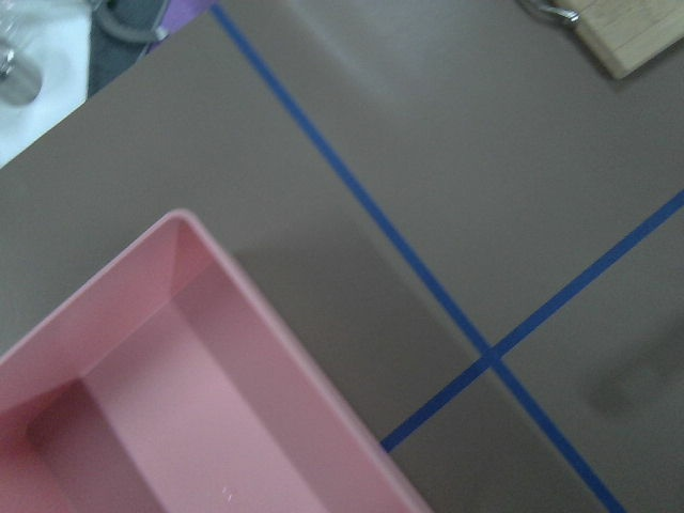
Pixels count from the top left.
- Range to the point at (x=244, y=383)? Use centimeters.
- 40.1 cm
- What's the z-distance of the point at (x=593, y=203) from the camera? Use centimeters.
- 40.4 cm
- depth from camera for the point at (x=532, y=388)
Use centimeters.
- 38.5 cm
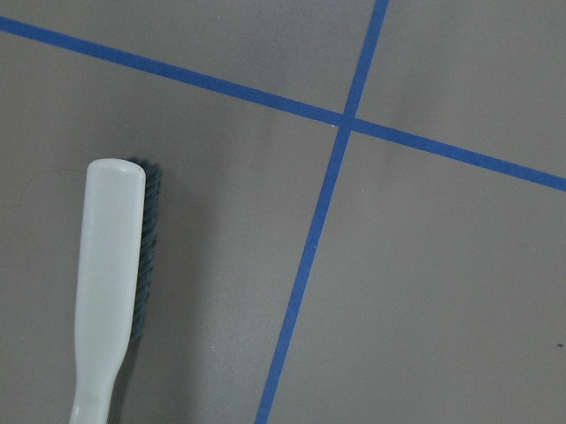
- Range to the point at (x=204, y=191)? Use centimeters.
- 32.3 cm
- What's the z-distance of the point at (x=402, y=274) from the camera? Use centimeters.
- 33.6 cm
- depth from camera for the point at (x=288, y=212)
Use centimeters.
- 32.8 cm
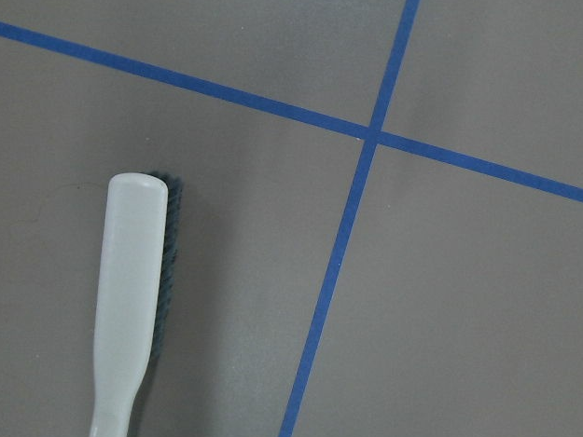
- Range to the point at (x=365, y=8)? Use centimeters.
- 32.2 cm
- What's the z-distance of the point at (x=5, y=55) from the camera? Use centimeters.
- 32.1 cm
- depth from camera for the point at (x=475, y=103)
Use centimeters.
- 32.9 cm
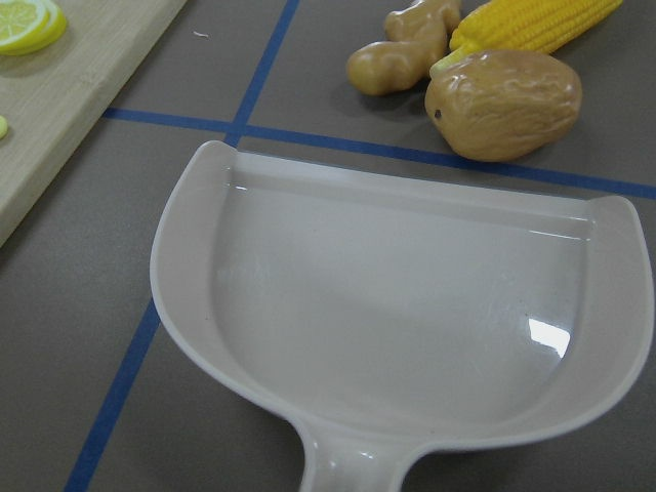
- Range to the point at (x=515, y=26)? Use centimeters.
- 29.6 cm
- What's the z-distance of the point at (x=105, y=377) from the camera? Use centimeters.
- 23.4 cm
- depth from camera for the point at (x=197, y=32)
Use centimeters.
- 37.4 cm
